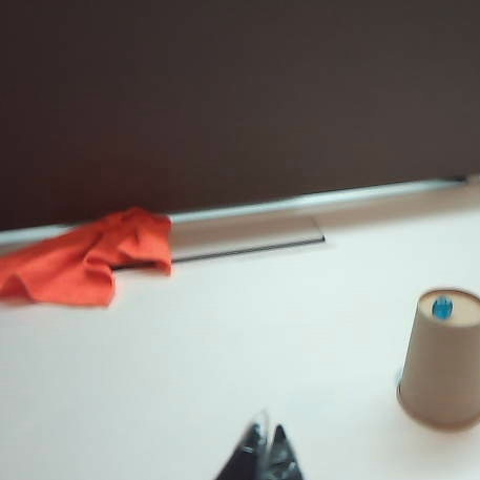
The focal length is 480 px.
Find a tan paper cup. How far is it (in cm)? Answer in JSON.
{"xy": [444, 360], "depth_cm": 35.6}
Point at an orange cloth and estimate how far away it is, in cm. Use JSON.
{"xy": [77, 257], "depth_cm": 62.2}
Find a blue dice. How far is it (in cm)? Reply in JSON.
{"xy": [442, 309], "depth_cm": 36.1}
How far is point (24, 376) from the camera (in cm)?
44.9
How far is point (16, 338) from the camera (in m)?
0.500
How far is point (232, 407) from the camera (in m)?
0.407
